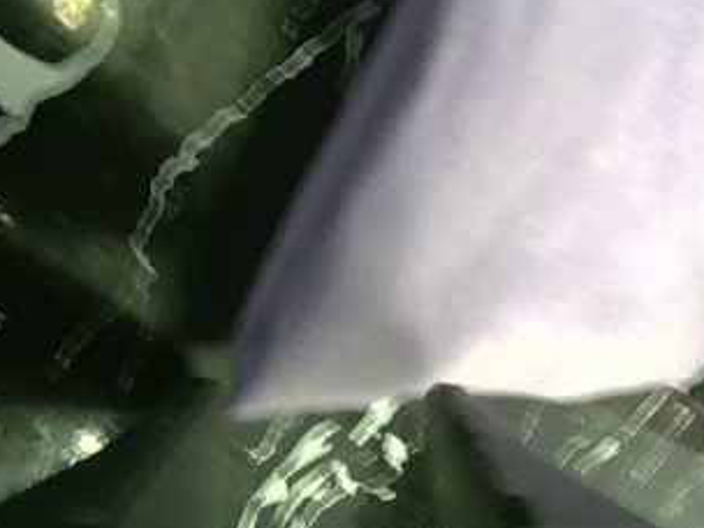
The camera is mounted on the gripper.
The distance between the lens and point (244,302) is 14.4 cm.
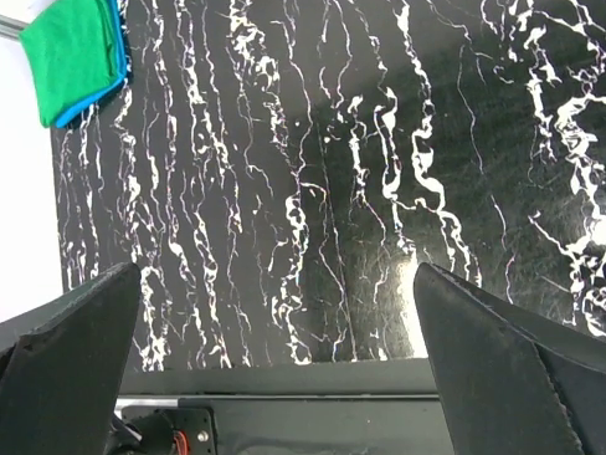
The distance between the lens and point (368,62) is 54.8 cm.
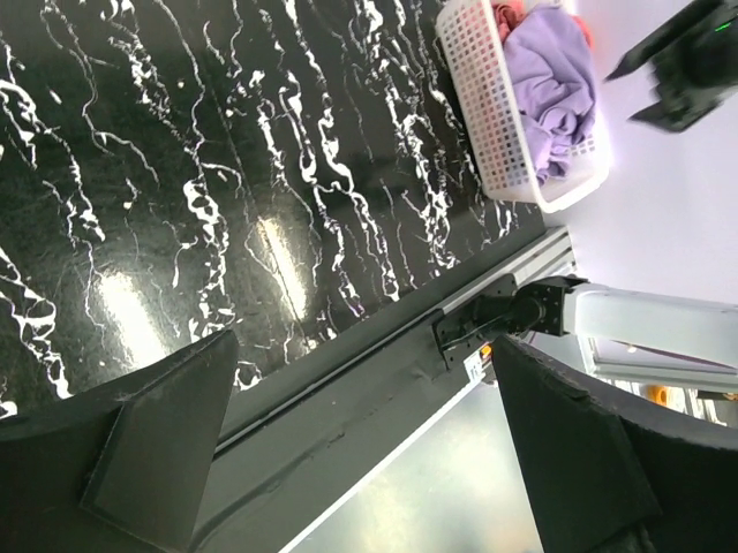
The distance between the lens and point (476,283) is 67.1 cm.
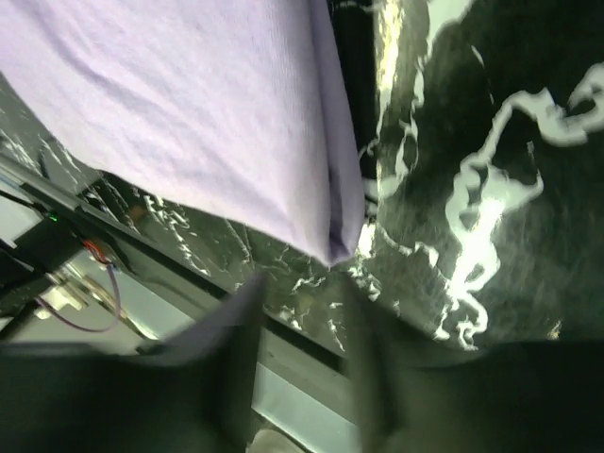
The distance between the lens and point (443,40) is 9.4 cm.
